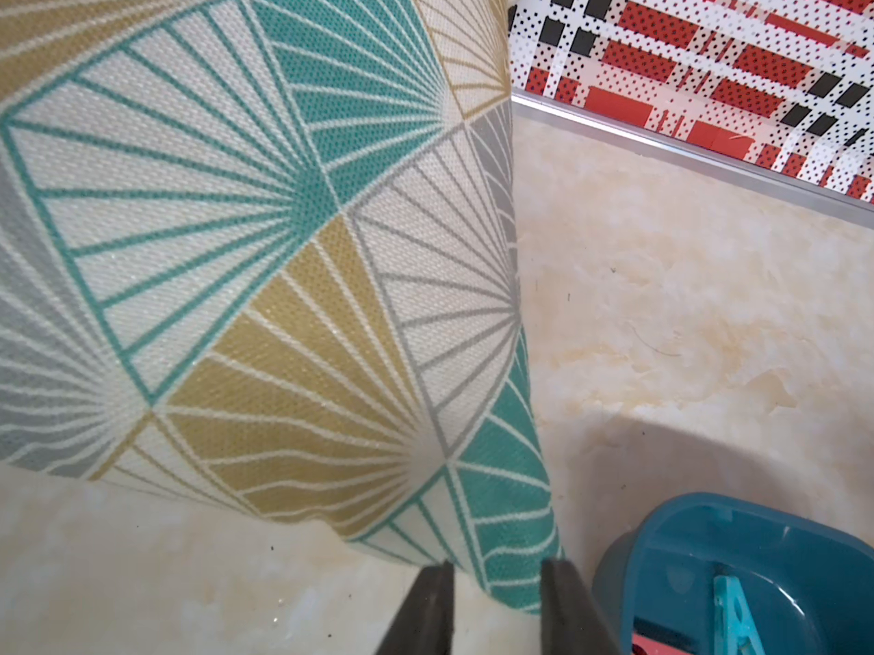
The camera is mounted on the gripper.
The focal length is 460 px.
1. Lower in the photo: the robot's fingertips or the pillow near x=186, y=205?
the robot's fingertips
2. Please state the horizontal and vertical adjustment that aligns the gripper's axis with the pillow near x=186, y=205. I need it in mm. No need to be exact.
81 millimeters left, then 60 millimeters up
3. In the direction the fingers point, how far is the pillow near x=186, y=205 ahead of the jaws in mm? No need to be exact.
60 millimeters
